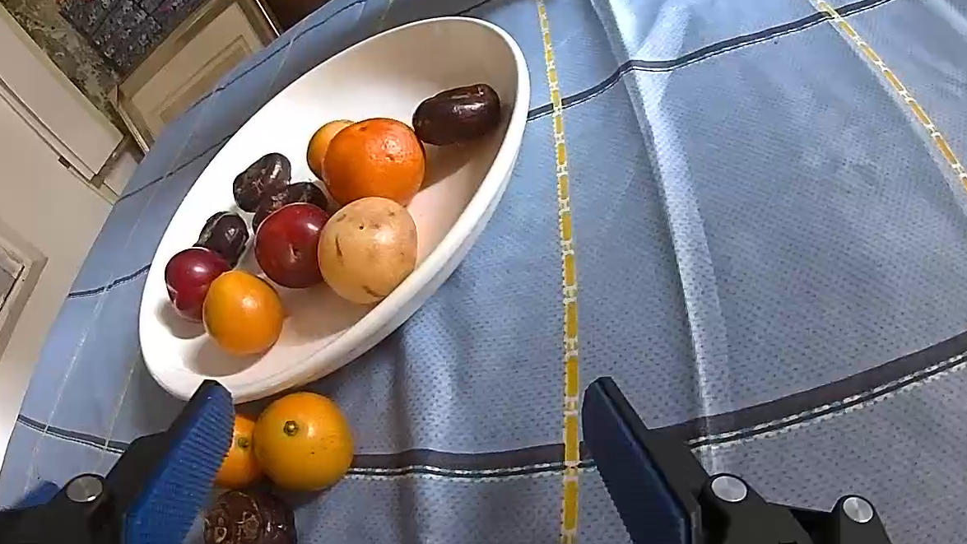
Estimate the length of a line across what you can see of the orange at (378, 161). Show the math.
Physical span ≈ 4.5 cm
Endpoints: (323, 160), (425, 162)
Span in pixels = √((425 - 323)² + (162 - 160)²) = 102 px
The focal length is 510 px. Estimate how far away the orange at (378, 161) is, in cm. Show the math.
Depth = focal length × physical span / span in pixels = 510 × 4.5 / 102 = 22.5 cm
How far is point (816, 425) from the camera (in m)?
0.095
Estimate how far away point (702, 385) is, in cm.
12.3
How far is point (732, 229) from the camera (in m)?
0.144
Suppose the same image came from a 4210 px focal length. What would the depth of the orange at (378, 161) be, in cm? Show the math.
Depth = focal length × physical span / span in pixels = 4210 × 4.5 / 102 = 185.7 cm
